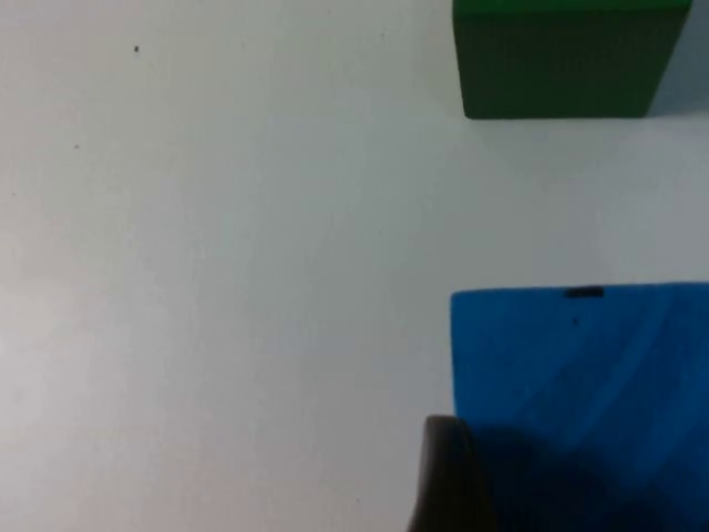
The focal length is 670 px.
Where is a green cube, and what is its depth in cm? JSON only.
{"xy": [571, 57], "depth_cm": 16.7}
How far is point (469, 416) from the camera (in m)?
0.123
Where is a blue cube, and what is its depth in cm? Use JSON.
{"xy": [576, 400], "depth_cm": 11.9}
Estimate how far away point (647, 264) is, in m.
0.182
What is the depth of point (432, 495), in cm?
8.9
